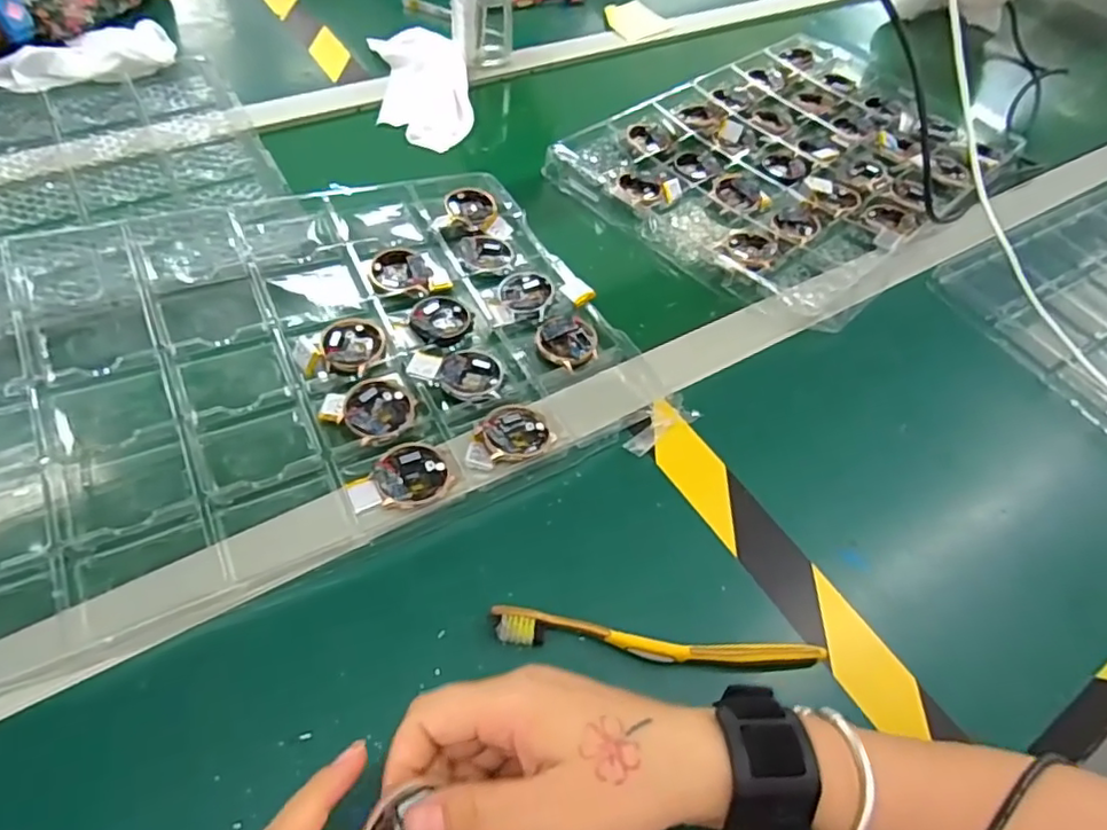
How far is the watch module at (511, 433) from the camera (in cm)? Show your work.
Edges: (465, 457), (556, 436)
Actual size parallel to the image plane: about 6.1 cm
Size in the image = sqrt((556 - 465)^2 + (457 - 436)^2) = 93 px
Focal length: about 660 px
Distance = focal length * actual size / size in the image = 660 * 6.1 / 93 = 43.3 cm
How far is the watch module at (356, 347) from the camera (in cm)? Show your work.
Edges: (318, 345), (386, 345)
Actual size parallel to the image plane: about 4.7 cm
Size in the image = 386 - 318 = 68 px
Distance = focal length * actual size / size in the image = 660 * 4.7 / 68 = 45.6 cm
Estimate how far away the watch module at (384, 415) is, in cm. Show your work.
Edges: (342, 411), (417, 411)
Actual size parallel to the image plane: about 4.9 cm
Size in the image = 417 - 342 = 75 px
Distance = focal length * actual size / size in the image = 660 * 4.9 / 75 = 43.1 cm
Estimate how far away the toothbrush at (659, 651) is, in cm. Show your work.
Edges: (492, 621), (822, 661)
Actual size parallel to the image plane: about 18.0 cm
Size in the image = sqrt((822 - 492)^2 + (661 - 621)^2) = 332 px
Distance = focal length * actual size / size in the image = 660 * 18.0 / 332 = 35.8 cm
